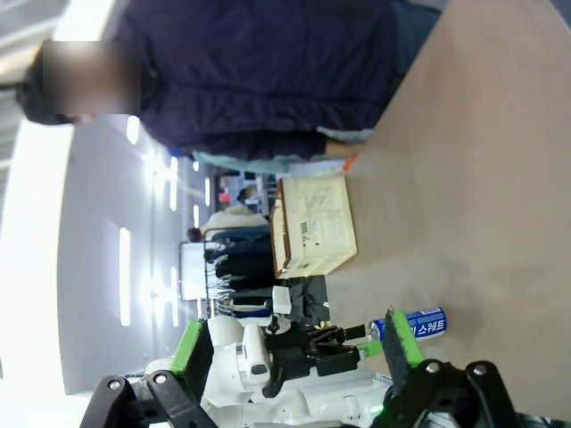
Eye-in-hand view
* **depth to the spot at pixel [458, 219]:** 45.7 cm
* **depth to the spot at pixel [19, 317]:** 161.7 cm
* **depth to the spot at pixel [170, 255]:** 338.4 cm
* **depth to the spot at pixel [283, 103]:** 69.8 cm
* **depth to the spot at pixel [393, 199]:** 67.5 cm
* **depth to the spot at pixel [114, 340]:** 234.7 cm
